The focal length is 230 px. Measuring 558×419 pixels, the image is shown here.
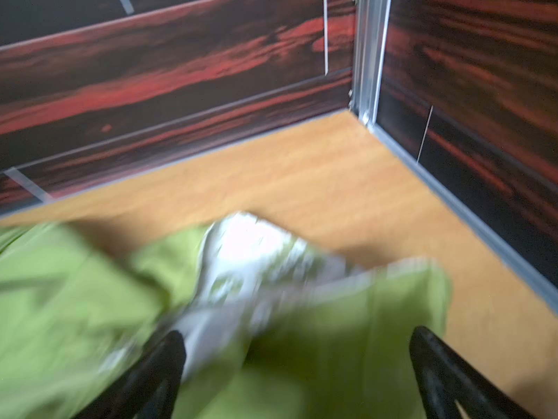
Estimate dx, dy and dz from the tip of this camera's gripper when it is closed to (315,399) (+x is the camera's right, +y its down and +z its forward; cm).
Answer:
(1.4, 4.5, 3.0)

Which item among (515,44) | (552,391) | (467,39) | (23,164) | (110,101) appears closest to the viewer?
(552,391)

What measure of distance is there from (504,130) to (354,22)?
9.37 inches

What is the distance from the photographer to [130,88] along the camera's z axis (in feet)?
0.994

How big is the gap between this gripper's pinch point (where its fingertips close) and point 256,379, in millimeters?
61

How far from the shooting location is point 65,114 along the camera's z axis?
303 millimetres

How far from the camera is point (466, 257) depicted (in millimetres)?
184

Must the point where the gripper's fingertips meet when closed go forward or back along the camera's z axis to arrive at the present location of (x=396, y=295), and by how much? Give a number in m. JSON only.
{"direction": "forward", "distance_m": 0.029}

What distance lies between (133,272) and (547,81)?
34.3cm

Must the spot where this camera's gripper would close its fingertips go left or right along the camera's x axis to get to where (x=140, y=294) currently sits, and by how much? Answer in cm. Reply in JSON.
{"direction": "left", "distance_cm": 10.6}

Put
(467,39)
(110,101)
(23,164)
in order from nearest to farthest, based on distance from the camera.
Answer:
(467,39), (110,101), (23,164)

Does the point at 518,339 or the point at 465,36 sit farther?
the point at 465,36

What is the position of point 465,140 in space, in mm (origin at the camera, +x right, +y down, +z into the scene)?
(201, -70, 238)

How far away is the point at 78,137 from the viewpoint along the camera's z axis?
325 millimetres

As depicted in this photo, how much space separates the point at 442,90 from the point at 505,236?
16.1 cm

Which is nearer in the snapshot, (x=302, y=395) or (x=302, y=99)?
(x=302, y=395)

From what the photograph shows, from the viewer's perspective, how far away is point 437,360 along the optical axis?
6.5cm

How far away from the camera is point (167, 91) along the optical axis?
316mm

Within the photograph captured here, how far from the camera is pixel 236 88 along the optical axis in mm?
336

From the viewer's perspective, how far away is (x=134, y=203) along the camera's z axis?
0.994 feet

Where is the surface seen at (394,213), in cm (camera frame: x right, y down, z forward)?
(11.5, 0.4, 22.4)

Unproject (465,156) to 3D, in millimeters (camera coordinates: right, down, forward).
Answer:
(206, -55, 244)

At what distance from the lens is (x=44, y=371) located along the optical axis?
0.509 ft

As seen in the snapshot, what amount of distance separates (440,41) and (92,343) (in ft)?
1.272

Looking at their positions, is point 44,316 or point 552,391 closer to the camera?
point 552,391

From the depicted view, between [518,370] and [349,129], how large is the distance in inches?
10.99

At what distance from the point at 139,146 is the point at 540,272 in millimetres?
493
